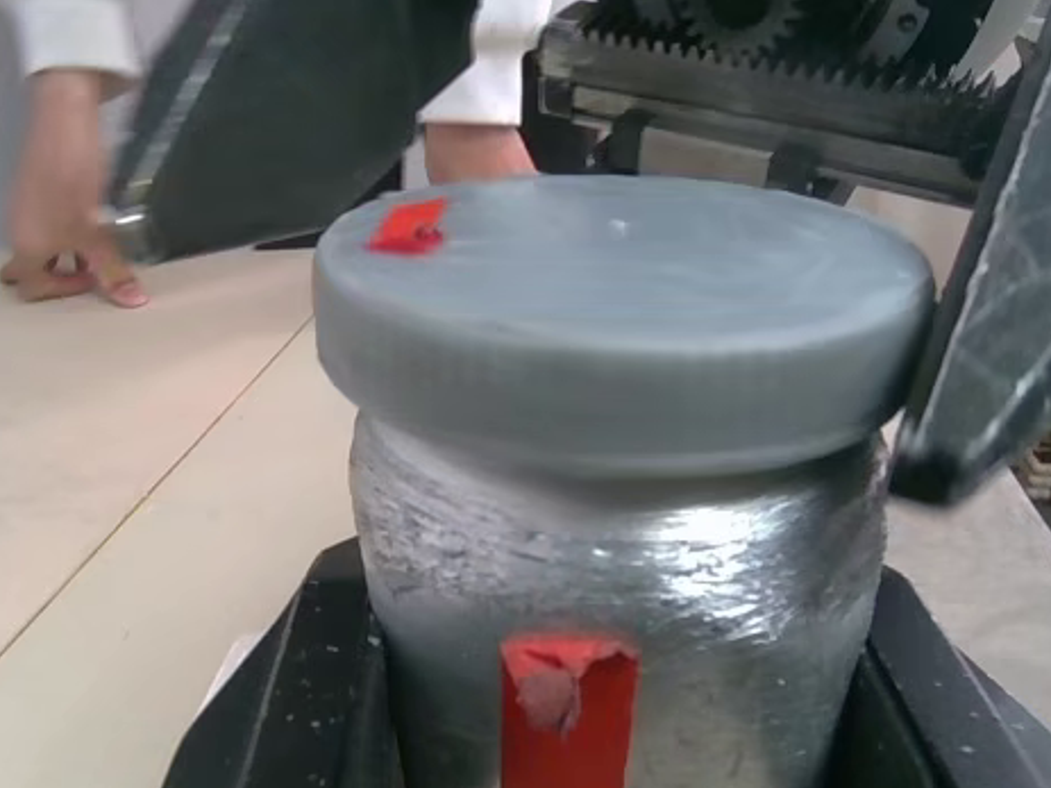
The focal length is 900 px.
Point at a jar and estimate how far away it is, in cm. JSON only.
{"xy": [625, 387], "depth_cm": 5.3}
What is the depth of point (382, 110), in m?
0.099
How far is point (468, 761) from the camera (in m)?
0.072
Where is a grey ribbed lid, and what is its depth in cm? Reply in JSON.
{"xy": [591, 323], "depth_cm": 5.4}
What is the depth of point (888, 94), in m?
0.097
